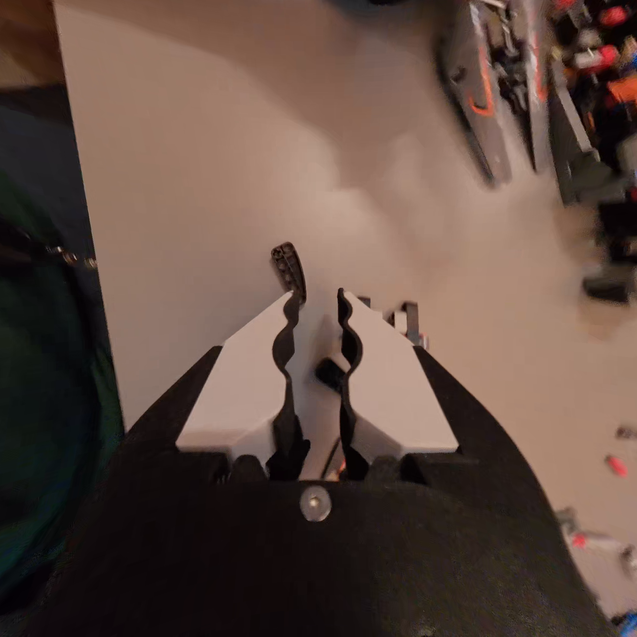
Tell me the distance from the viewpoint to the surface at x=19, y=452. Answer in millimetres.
146 mm

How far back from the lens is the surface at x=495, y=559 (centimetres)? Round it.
4 cm

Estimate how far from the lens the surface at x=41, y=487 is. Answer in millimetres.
163 mm

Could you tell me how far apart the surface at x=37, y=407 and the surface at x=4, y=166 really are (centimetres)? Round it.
20 cm

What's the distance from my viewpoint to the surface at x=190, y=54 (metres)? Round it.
0.17 m

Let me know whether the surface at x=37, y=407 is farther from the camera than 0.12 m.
Yes

